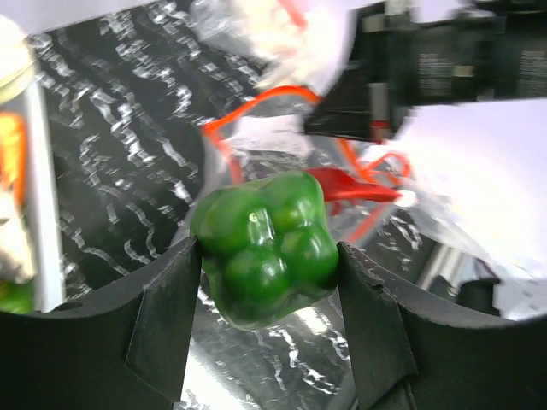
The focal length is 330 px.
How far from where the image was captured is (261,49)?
26.24 inches

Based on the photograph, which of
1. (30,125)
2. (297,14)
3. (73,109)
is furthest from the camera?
(297,14)

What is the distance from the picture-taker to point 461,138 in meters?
0.634

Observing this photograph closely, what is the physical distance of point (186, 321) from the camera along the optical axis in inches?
5.10

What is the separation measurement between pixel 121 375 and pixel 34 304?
0.985ft

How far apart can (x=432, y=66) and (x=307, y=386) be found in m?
0.404

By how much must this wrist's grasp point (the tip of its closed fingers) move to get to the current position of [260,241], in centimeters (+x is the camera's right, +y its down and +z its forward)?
(-0.3, -0.7, -2.5)

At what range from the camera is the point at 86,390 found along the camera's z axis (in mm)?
65

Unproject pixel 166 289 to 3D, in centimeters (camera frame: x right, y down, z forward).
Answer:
(-3.4, 2.5, 10.3)

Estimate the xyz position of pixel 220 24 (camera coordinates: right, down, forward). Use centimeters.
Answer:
(-10.4, -35.1, 63.1)

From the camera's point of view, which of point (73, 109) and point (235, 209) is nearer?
point (235, 209)

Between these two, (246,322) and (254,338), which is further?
(254,338)

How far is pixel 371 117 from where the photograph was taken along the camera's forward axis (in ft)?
0.857

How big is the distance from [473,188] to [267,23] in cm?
54.0

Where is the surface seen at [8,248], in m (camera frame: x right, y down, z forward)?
(-0.238, 0.036, 0.294)

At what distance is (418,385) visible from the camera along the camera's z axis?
0.067 m

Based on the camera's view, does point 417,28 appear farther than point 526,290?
No

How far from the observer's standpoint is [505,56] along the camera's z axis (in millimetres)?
207

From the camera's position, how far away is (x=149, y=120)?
0.529m

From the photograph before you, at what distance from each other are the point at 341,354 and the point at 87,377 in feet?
1.551

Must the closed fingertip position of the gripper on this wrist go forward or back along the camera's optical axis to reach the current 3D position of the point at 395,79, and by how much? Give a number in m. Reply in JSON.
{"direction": "forward", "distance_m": 0.089}

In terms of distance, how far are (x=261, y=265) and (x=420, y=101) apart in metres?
0.200

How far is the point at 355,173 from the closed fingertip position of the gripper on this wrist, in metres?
0.190

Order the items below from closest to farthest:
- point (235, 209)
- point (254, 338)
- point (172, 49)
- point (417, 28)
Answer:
point (235, 209), point (417, 28), point (254, 338), point (172, 49)

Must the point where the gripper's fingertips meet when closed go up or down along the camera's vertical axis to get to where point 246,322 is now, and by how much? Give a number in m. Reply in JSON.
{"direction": "down", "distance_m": 0.026}

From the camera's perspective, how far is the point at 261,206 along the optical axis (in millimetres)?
128

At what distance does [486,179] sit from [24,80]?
0.757 m
